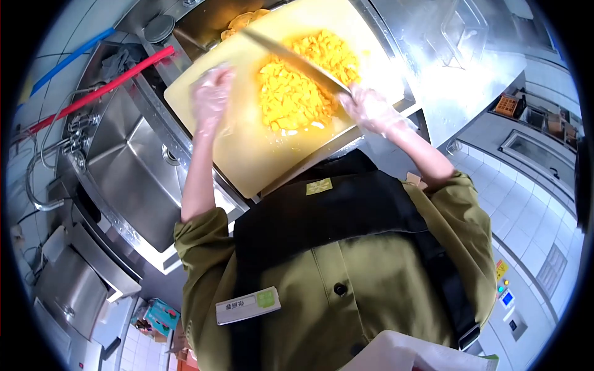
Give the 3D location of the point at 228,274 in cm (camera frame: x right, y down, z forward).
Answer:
(-8.3, 10.2, 19.5)

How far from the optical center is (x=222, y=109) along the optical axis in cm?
26.4

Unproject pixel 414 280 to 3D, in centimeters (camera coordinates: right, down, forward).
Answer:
(11.4, 9.3, 14.7)

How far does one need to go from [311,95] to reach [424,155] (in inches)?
9.34

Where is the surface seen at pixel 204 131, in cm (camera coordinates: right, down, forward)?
(-14.8, -8.6, 26.2)

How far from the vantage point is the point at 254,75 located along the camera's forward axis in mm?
319

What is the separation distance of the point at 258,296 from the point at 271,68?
0.368 m

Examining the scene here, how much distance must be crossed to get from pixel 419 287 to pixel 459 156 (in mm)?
1872

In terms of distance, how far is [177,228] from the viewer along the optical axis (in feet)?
0.897

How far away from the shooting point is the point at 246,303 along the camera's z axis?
0.519 ft

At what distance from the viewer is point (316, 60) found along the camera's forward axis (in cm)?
32.0

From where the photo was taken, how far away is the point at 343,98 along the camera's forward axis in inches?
11.68

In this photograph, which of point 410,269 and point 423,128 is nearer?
point 410,269

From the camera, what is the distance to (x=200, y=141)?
0.874ft

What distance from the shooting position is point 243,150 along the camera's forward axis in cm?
38.7

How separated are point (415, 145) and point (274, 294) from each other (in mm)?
310

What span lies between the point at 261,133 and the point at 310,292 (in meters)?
0.311

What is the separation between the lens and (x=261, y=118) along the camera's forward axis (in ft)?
1.204

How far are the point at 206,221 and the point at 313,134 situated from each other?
0.894ft
